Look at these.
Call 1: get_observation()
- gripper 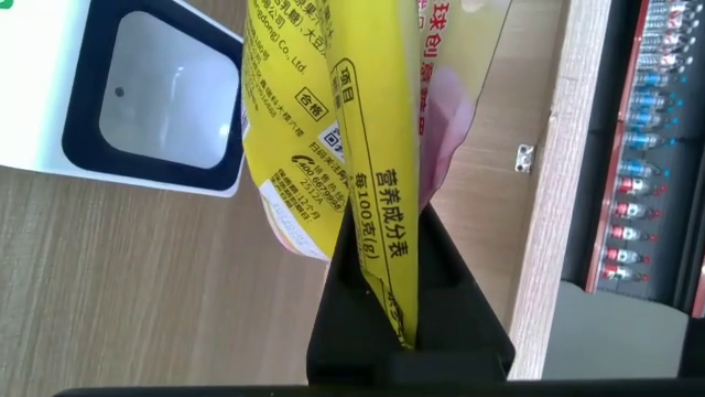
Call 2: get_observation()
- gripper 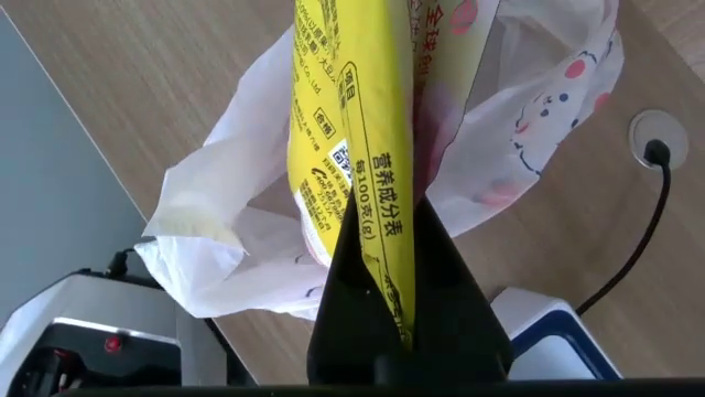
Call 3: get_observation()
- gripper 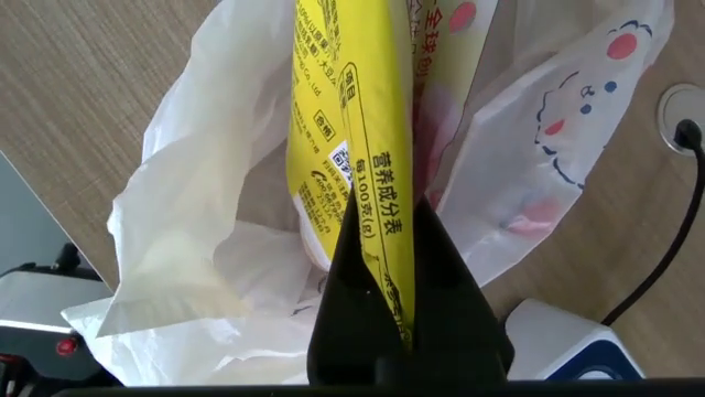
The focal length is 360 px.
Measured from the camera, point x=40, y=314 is 661 mm away.
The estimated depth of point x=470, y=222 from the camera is 209 mm.
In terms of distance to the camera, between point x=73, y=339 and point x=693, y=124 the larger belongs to point x=73, y=339.
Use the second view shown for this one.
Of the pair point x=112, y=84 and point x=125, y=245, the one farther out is point x=125, y=245.
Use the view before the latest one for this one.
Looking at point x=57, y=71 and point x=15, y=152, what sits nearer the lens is point x=57, y=71.
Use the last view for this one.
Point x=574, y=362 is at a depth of 186 mm.
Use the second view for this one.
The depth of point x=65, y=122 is 817 mm.
